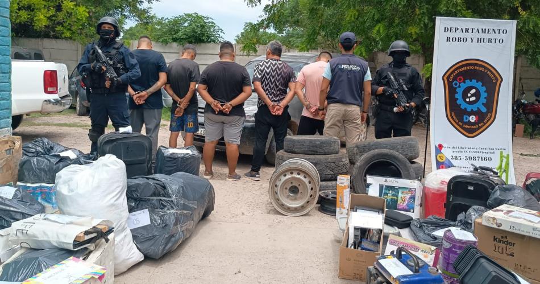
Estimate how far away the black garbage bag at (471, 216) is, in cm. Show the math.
Edges: (479, 205), (462, 229)
Actual size ≈ 25.0 cm
Size in the image = √((479 - 462)² + (229 - 205)²) = 29 px
Focal length ≈ 450 px
Depth = focal length · actual size / size in the image = 450 · 25.0 / 29 = 387.9 cm
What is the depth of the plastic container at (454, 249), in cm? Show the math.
Edges: (462, 229), (447, 283)
Actual size ≈ 40.8 cm
Size in the image = √((462 - 447)² + (283 - 229)²) = 56 px
Depth = focal length · actual size / size in the image = 450 · 40.8 / 56 = 327.9 cm
